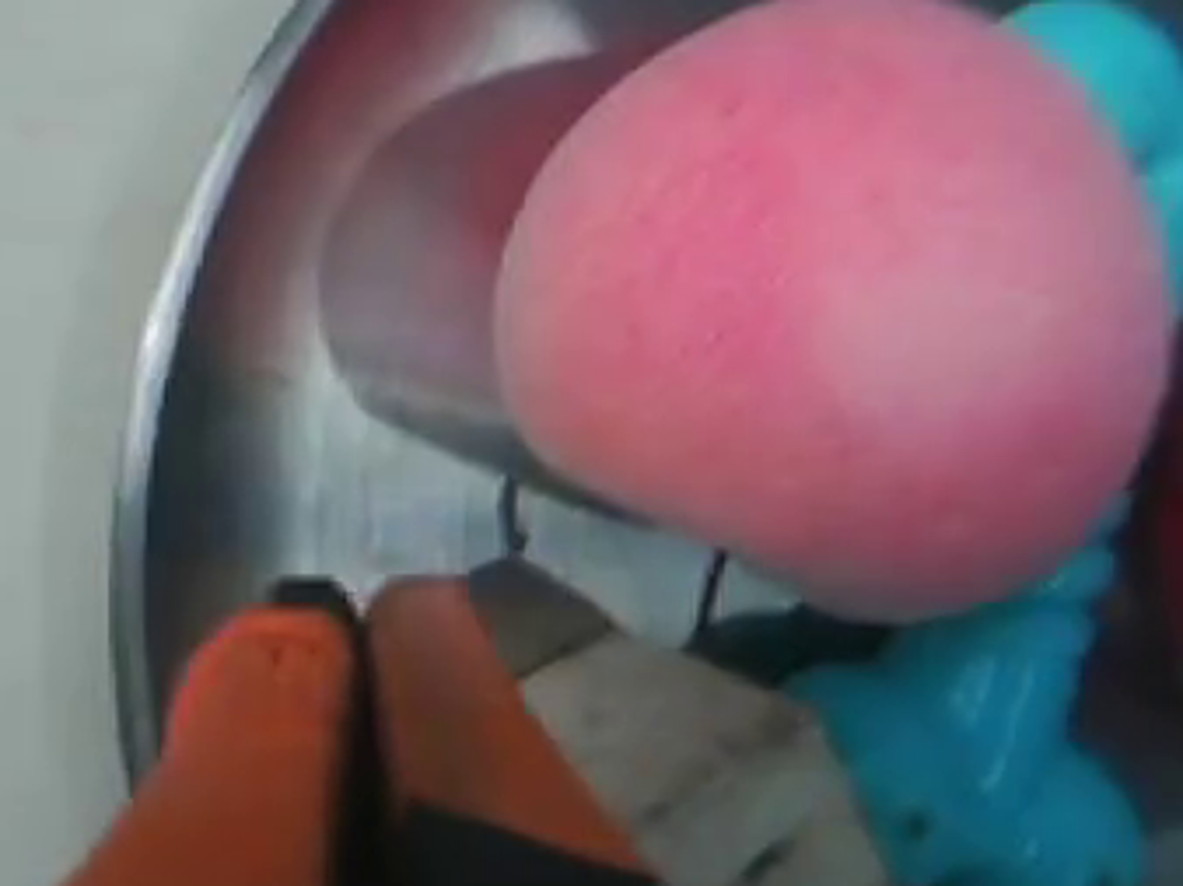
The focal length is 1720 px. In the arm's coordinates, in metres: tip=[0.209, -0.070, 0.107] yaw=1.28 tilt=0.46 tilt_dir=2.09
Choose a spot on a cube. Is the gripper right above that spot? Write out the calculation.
Cube: pixel (743, 782)
Going straight down, the gripper lands at: (103, 474)
Offset right in the image ≈ 0.064 m
Offset up in the image ≈ -0.032 m
Image right, in the arm's axes = (cos(yaw), sin(yaw)) = (cos(1.28), sin(1.28)) = (0.287, 0.958)
Image up, in the arm's axes = (-sin(yaw), cos(yaw)) = (-0.958, 0.287)
Move = offset right * image right + offset up * image up = 0.064 * (0.287, 0.958) + (-0.032) * (-0.958, 0.287) = (0.049, 0.052) m
Target = tip + move = (0.209, -0.070) + (0.049, 0.052) = (0.258, -0.018) m
Length of the move = sqrt(0.049^2 + 0.052^2) = 0.071 m
Lined up (within 0.02 m)? 0.071 >= 0.02, so no
